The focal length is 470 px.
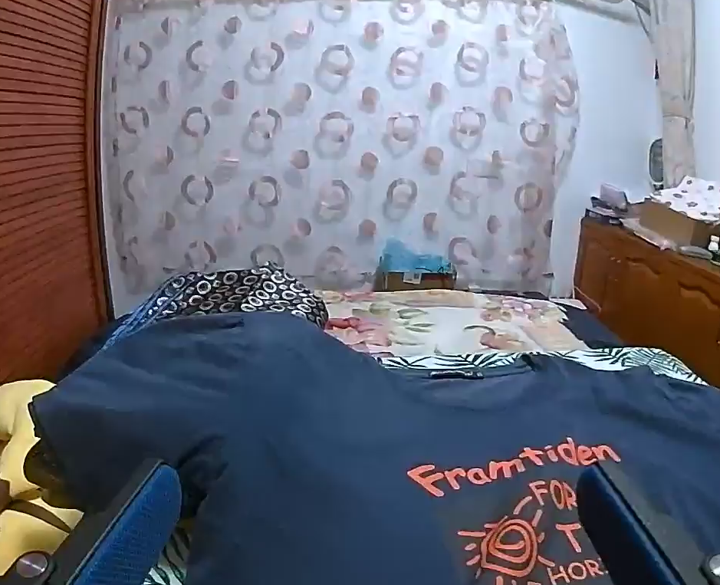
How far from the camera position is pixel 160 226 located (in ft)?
6.851

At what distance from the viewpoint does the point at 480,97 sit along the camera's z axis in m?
2.014

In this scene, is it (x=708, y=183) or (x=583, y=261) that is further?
(x=583, y=261)

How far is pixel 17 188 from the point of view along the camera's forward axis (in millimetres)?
774

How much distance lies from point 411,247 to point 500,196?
490mm

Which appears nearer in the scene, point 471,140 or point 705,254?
point 705,254

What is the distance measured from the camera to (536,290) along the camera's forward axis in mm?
2257

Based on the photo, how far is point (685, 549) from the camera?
6.0 centimetres

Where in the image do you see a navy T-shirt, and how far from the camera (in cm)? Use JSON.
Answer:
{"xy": [327, 509], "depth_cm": 27.7}

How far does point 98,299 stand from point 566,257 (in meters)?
2.084

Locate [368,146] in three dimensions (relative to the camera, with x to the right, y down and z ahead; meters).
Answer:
(0.034, -0.661, 2.064)

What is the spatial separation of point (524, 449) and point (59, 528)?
1.440ft

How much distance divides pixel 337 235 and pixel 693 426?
6.183 ft

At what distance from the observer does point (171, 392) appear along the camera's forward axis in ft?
0.977

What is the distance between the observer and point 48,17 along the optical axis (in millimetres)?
762

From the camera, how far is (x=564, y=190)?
2.159 metres

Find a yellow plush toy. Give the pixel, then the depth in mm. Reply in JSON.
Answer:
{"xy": [13, 494], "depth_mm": 341}

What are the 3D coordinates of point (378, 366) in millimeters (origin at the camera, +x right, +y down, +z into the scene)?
(19, 76, 478)

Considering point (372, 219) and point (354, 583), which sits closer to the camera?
point (354, 583)
